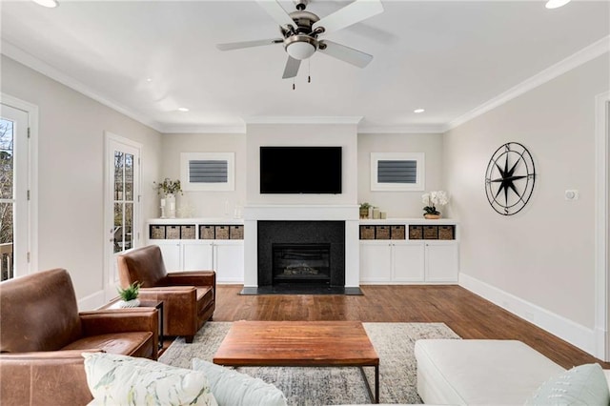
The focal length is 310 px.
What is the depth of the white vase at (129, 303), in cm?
254.5
